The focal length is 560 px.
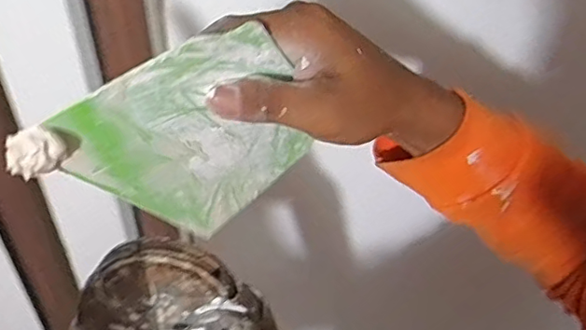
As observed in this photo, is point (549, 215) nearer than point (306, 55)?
No

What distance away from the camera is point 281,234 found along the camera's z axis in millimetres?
816

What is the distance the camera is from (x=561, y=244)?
0.388m

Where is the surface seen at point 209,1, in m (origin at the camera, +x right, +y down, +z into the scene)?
(-0.087, -0.170, 0.585)

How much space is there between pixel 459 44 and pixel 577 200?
0.261 meters

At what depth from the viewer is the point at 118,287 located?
403mm

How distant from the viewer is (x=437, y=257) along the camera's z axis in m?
0.801

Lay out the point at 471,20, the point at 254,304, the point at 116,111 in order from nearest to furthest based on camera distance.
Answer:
the point at 116,111
the point at 254,304
the point at 471,20

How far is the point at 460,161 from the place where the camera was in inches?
13.88

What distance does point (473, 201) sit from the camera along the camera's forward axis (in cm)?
38.1

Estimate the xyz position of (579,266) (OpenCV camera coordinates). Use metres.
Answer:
(0.203, 0.072, 0.398)

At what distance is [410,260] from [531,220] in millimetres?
450

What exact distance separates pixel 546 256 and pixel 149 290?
0.929 feet

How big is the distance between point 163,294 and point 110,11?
0.337 m

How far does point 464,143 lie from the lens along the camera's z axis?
0.344m

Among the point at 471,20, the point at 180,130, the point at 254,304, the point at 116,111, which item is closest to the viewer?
the point at 116,111

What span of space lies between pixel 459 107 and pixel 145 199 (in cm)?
19.9

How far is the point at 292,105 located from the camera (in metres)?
0.287

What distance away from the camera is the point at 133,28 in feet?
2.006

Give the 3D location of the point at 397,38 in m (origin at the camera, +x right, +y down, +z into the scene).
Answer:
(0.112, -0.135, 0.599)

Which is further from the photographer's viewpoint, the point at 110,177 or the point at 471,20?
the point at 471,20

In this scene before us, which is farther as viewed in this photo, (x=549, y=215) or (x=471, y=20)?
(x=471, y=20)

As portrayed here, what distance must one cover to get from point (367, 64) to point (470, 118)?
0.083 meters
